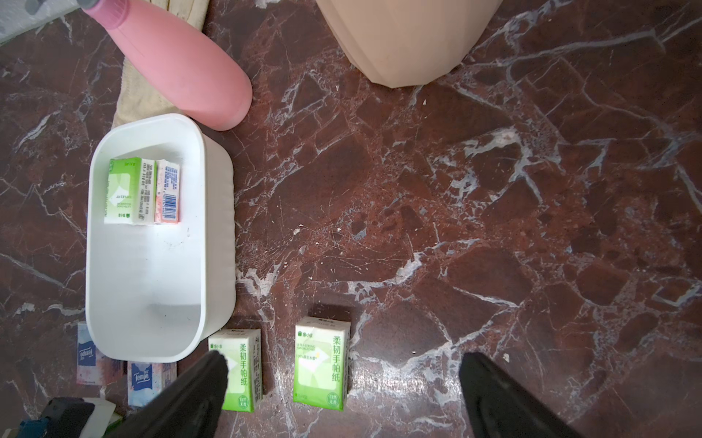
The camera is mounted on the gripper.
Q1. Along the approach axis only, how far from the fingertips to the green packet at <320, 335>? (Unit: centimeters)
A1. 11.2 cm

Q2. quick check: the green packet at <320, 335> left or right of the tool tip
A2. left

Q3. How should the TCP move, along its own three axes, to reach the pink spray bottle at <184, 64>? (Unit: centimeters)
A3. left by 15.9 cm, then up by 10.8 cm, then forward by 21.8 cm

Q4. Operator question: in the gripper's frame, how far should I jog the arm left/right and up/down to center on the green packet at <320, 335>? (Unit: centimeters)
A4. left by 2.4 cm, then down by 12.1 cm

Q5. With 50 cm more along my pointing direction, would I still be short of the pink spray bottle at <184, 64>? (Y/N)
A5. N

